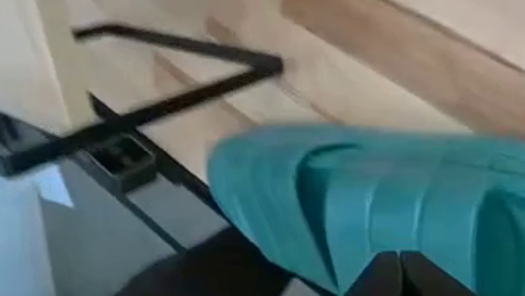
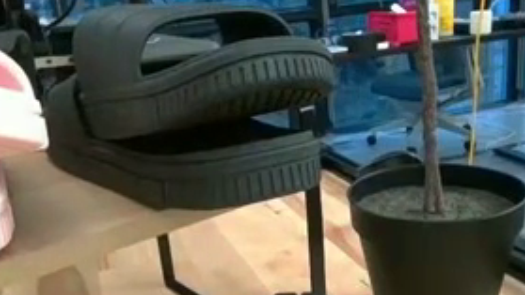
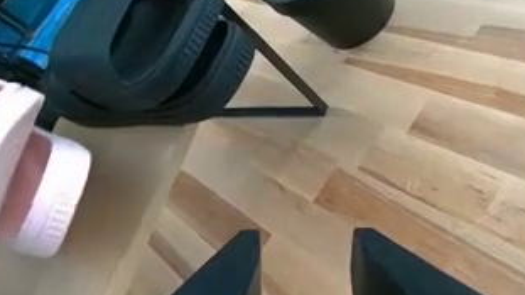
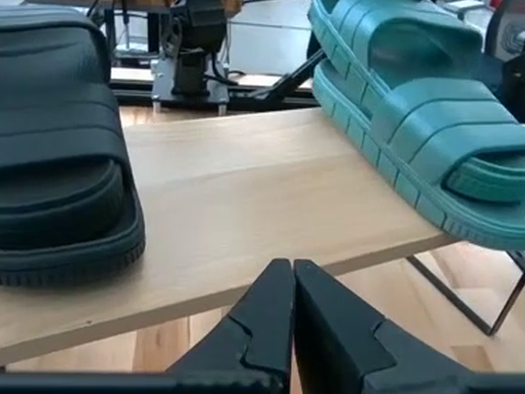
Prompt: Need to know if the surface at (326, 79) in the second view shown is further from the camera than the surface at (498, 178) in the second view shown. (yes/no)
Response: No.

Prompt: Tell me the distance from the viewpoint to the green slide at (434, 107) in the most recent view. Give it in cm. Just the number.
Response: 30.2

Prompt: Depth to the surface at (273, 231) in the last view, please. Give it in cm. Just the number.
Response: 26.4

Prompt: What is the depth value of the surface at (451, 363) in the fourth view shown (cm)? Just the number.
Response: 6.2

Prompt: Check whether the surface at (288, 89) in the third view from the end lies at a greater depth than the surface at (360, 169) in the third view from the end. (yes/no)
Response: No.

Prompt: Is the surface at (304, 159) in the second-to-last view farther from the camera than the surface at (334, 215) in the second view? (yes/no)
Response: No.

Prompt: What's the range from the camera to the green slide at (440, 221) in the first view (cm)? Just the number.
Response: 20.5

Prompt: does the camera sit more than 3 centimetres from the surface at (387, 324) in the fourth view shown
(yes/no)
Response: Yes.

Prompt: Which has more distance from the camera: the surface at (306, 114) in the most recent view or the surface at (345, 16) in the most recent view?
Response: surface at (306, 114) in the most recent view

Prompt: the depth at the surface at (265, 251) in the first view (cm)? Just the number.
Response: 35.9

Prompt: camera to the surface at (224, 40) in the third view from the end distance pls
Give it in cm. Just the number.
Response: 28.4

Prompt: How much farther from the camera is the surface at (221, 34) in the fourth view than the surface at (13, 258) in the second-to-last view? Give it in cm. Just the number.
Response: 28.5

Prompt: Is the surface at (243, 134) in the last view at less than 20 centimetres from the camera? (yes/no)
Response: No.

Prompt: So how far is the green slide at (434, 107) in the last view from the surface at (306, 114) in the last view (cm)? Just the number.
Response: 14.1

